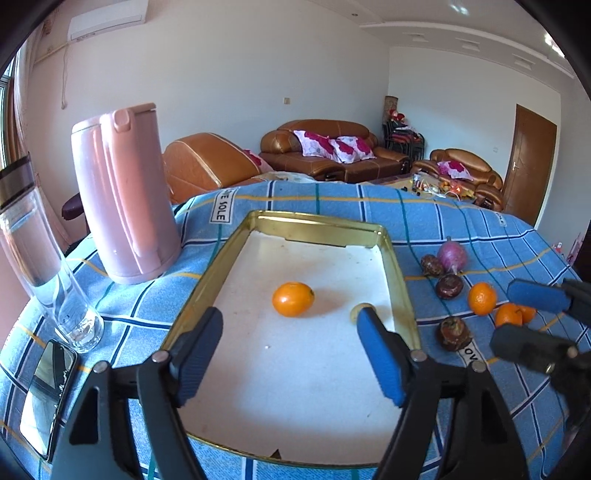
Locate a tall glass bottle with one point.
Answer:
(44, 266)

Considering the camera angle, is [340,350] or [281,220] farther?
[281,220]

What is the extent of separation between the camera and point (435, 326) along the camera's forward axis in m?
0.213

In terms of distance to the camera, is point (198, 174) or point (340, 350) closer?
point (340, 350)

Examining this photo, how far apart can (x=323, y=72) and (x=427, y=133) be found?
7.211 feet

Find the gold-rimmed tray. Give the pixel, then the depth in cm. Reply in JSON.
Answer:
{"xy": [207, 281], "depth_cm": 21.3}

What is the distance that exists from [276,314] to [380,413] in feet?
0.466

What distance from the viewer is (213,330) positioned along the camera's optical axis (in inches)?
3.98

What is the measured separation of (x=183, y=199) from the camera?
145.6 centimetres

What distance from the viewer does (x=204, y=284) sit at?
207mm

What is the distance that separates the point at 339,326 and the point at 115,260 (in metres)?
0.290

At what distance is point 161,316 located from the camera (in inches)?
8.58

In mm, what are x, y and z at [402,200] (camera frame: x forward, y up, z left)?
(362, 94, -203)

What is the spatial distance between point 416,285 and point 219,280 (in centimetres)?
25.2

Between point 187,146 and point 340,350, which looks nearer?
point 340,350

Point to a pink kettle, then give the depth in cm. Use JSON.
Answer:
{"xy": [124, 192], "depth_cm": 16.2}

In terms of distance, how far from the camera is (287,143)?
227.1 centimetres

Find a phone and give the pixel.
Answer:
[46,391]

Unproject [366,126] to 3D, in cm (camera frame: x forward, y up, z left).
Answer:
(339.2, 224.4, -137.2)

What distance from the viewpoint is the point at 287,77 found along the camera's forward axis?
2181 mm

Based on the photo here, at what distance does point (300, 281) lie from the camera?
0.271 metres
